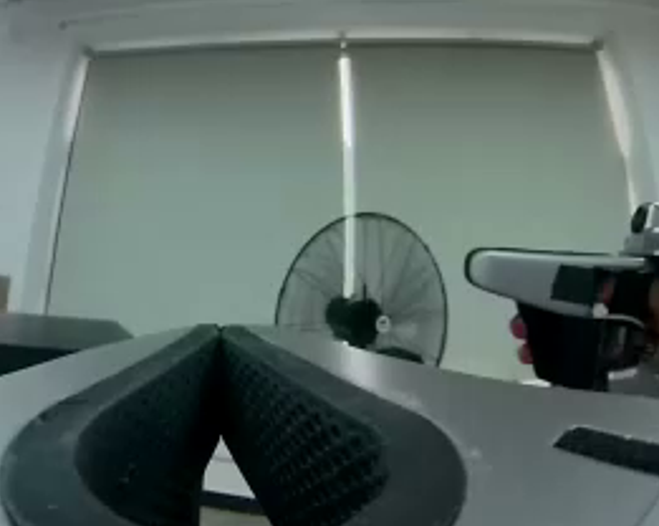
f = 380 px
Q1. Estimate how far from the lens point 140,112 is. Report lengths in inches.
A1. It's 77.7 in away.

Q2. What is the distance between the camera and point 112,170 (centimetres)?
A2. Depth: 196.6 cm.

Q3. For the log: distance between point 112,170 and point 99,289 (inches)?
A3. Just about 28.3 in.

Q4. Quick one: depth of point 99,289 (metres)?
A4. Around 1.984 m.

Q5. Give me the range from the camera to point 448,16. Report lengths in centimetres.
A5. Its depth is about 195.4 cm.

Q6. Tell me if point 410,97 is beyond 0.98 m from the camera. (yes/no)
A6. Yes.

